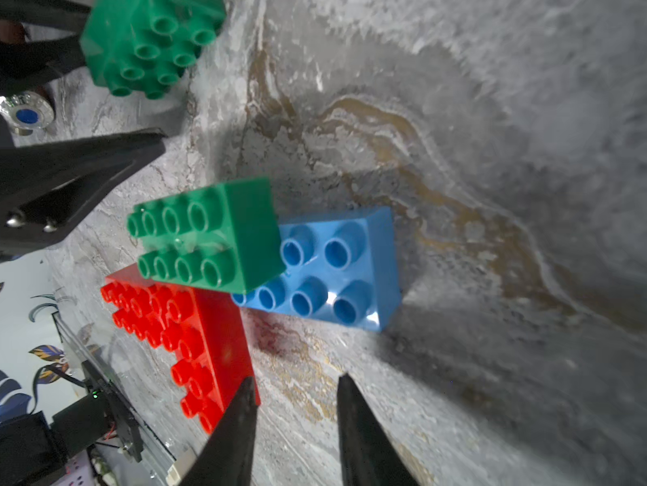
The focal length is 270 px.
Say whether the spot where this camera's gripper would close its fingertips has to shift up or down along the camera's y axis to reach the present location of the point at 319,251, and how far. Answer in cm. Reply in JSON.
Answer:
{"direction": "up", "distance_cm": 4.7}

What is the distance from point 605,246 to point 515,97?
38 mm

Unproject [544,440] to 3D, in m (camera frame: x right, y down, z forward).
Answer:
(0.063, 0.053, 0.085)

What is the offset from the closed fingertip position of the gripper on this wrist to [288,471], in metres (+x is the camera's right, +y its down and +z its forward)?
(-0.013, 0.079, 0.068)

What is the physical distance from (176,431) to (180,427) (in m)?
0.019

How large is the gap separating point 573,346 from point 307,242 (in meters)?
0.073

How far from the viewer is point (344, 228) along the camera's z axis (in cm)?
7.4

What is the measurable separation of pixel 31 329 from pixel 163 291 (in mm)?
704

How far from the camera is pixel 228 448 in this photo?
0.208ft

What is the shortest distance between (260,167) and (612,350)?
0.389 ft

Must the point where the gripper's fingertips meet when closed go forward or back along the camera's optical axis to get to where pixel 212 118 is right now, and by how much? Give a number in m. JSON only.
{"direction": "forward", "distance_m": 0.027}

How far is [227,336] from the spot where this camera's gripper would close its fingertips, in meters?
0.038

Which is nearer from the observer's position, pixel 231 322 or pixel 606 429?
pixel 606 429

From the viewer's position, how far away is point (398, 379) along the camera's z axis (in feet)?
0.346

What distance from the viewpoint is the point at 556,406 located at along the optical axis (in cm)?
8.2

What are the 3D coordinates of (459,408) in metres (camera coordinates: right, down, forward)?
(0.045, 0.051, 0.096)

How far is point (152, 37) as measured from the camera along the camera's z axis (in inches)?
3.83

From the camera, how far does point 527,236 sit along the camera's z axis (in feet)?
0.244

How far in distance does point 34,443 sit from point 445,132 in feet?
1.804

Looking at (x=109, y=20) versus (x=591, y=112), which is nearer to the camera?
(x=591, y=112)

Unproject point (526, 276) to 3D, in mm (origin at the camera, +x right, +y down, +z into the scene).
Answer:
(53, 8, 77)

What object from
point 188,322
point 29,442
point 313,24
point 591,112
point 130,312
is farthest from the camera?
point 29,442

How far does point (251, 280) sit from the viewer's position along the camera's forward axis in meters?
0.079

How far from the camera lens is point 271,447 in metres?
0.167

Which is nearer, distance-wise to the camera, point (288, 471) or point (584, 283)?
point (584, 283)

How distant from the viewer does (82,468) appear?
0.617m

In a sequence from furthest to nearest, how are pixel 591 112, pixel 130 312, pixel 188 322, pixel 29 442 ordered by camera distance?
pixel 29 442
pixel 130 312
pixel 188 322
pixel 591 112
